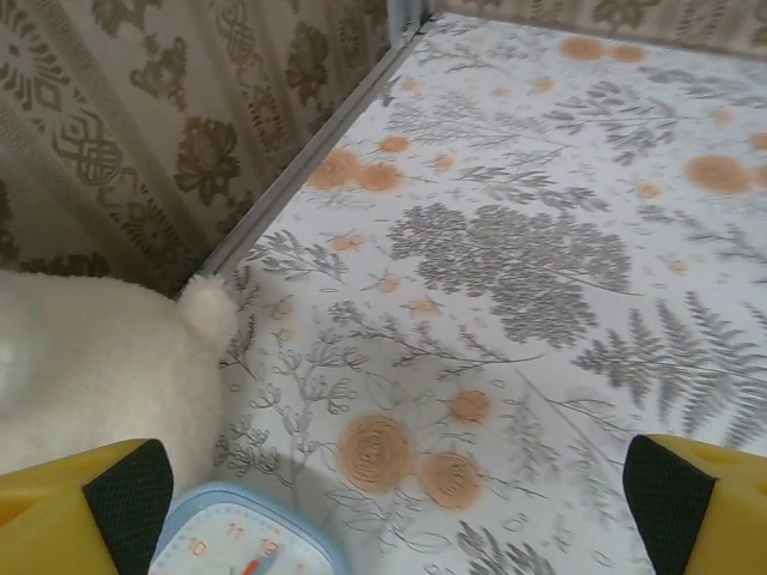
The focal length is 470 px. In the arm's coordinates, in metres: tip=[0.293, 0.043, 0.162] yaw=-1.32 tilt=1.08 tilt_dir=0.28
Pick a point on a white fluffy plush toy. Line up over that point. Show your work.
White fluffy plush toy: at (85, 371)
Spot straight below the gripper: (413, 552)
Offset right in the image ≈ -0.119 m
Offset up in the image ≈ 0.050 m
Image right, in the arm's axes = (cos(yaw), sin(yaw)) = (cos(-1.32), sin(-1.32)) = (0.248, -0.969)
Image up, in the arm's axes = (-sin(yaw), cos(yaw)) = (0.969, 0.248)
Move = offset right · image right + offset up · image up = -0.119 · (0.248, -0.969) + 0.050 · (0.969, 0.248) = (0.019, 0.128) m
Goal = tip + move = (0.293, 0.043) + (0.019, 0.128) = (0.312, 0.171) m
Distance to move = √(0.019² + 0.128²) = 0.129 m
Already lined up (within 0.02 m)? 0.129 ≥ 0.02, so no
